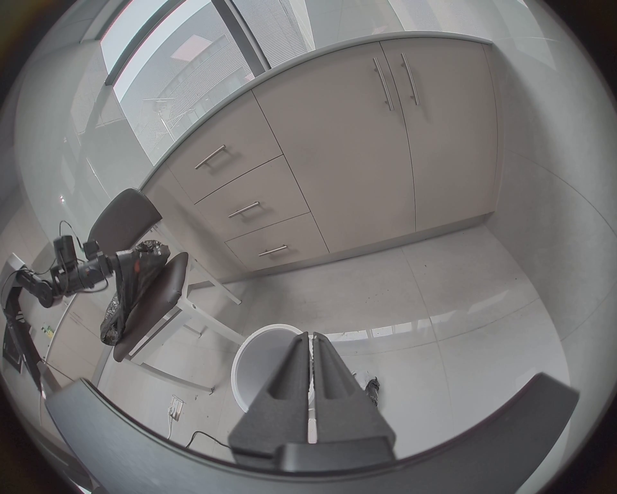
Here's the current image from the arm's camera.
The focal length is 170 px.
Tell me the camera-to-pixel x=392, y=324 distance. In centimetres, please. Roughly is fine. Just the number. 51
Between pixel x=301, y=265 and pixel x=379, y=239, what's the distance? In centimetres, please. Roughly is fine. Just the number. 42
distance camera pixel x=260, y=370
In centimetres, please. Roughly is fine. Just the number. 40
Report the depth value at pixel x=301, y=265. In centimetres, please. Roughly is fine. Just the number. 89
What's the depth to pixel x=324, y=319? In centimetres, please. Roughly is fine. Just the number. 63
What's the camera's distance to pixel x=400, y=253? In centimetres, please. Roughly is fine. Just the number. 71
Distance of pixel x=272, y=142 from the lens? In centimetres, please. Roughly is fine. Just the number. 45
